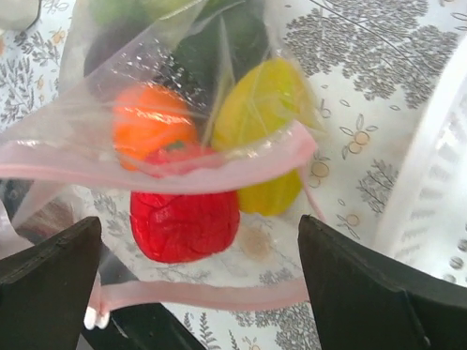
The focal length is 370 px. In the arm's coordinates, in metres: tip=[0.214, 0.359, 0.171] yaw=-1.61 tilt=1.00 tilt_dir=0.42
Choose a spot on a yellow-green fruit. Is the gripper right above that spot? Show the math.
Yellow-green fruit: pixel (272, 97)
Going straight down, the gripper lands at: (318, 202)
Gap right in the picture ≈ -0.008 m
Gap up in the picture ≈ 0.068 m
Picture right, in the arm's axes = (cos(yaw), sin(yaw)) = (cos(-1.61), sin(-1.61)) = (-0.039, -0.999)
Picture up, in the arm's axes = (-sin(yaw), cos(yaw)) = (0.999, -0.039)
Move = gap right × picture right + gap up × picture up = -0.008 × (-0.039, -0.999) + 0.068 × (0.999, -0.039) = (0.068, 0.005) m
Goal = tip + move = (0.214, 0.359) + (0.068, 0.005) = (0.282, 0.364) m
Length of the move = √(0.068² + 0.005²) = 0.068 m
Lined up (within 0.02 m)? 0.068 ≥ 0.02, so no
